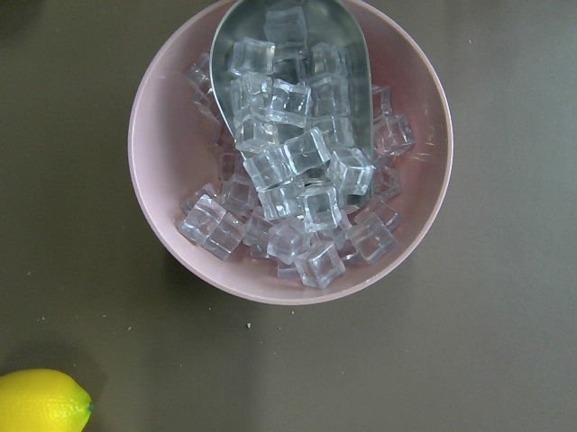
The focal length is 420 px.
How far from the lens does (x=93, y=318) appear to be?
353mm

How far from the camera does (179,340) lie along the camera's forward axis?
1.149 ft

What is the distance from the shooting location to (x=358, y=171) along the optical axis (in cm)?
26.4

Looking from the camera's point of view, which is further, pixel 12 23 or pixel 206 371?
pixel 12 23

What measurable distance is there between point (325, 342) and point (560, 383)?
0.195 meters

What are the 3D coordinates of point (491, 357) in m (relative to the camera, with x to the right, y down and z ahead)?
(0.167, 0.118, 0.344)

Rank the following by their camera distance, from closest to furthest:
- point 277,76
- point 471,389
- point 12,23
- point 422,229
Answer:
point 422,229 < point 277,76 < point 471,389 < point 12,23

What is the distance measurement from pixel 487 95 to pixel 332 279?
0.223 metres

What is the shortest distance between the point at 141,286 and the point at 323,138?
0.204m

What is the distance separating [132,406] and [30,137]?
0.250m

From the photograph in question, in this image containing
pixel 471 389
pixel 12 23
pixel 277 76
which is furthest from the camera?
pixel 12 23

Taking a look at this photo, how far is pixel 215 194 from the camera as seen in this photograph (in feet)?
1.047

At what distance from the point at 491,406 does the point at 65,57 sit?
1.557 ft

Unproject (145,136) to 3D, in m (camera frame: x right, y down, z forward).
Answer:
(-0.095, -0.052, 0.275)

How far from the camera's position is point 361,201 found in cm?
27.8

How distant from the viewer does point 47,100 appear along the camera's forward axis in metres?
0.370

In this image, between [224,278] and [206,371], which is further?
[206,371]

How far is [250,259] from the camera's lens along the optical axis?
0.317 m

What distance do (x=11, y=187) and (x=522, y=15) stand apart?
476 millimetres

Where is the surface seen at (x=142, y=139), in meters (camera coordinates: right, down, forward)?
(-0.096, -0.049, 0.272)

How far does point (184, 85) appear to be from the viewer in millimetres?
300

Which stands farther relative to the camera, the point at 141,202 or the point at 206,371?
the point at 206,371

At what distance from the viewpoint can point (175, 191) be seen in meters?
0.303
